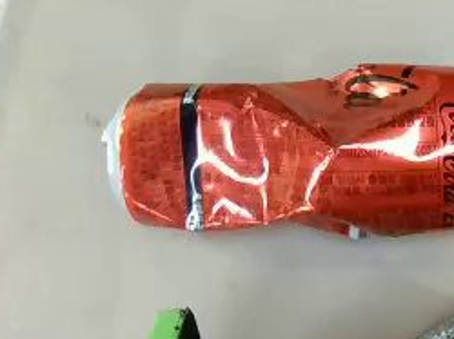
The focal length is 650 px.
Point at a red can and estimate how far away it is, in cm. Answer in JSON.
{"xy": [389, 151], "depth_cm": 19.2}
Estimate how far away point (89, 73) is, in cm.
26.9
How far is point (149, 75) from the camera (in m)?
0.262
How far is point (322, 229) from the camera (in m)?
0.223
